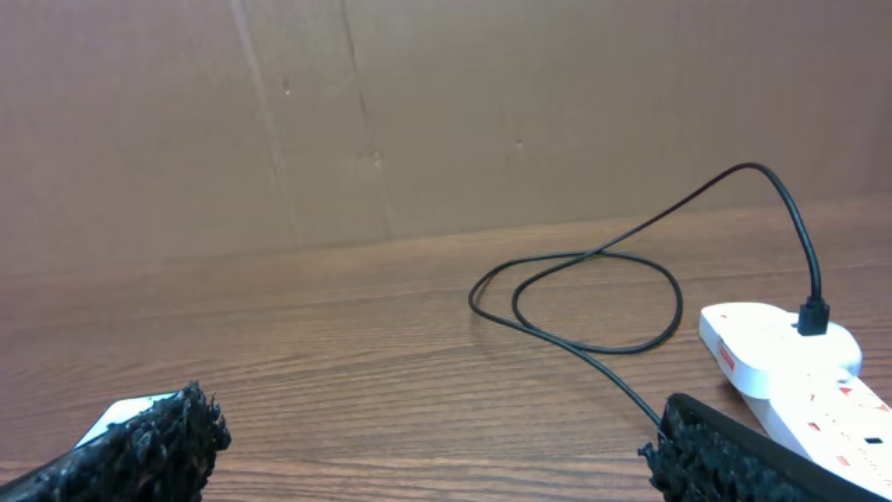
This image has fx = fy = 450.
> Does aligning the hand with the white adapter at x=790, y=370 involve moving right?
Yes.
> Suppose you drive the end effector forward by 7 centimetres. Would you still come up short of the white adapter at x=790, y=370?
Yes.
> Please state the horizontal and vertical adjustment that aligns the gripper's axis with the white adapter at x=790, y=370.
Right: 20.7 centimetres; down: 10.5 centimetres.
